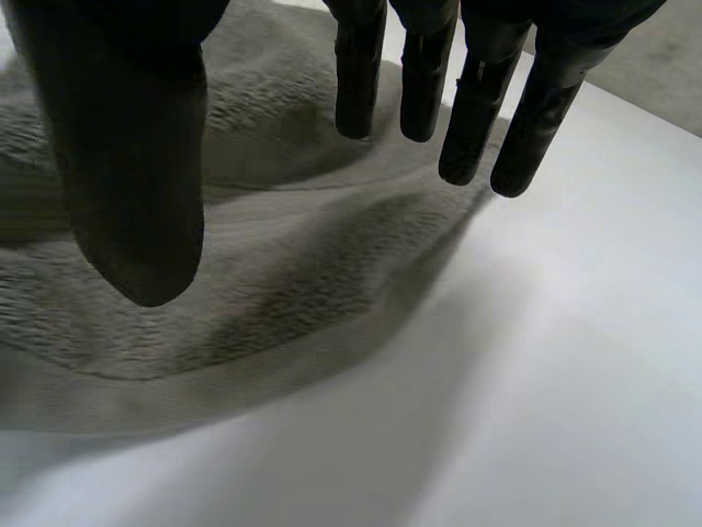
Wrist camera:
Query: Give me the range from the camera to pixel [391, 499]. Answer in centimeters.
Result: about 13.6 cm
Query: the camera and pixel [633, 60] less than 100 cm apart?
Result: yes
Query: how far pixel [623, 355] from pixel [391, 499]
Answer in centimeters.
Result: about 14.8 cm
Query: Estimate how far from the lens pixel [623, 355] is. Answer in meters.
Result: about 0.213 m
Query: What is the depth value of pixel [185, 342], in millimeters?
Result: about 153 mm
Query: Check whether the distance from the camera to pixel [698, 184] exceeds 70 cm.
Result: no
